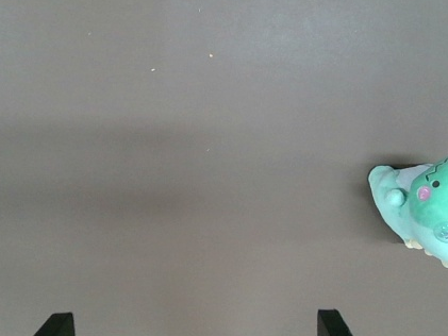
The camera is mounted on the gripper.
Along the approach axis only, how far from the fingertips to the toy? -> approximately 29 centimeters
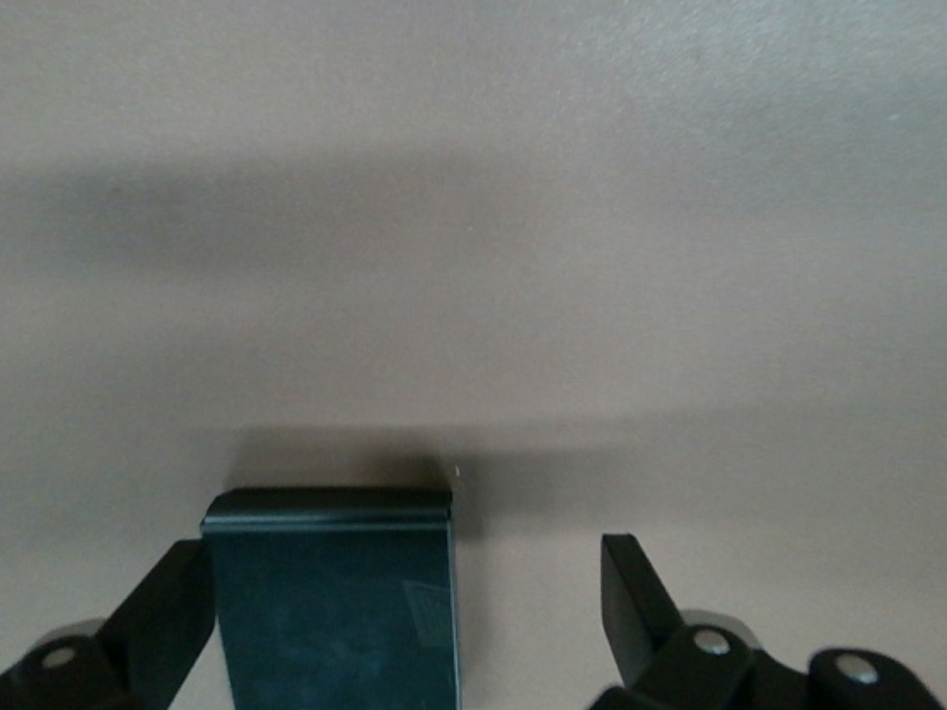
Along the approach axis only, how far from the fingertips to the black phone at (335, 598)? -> approximately 2 centimeters
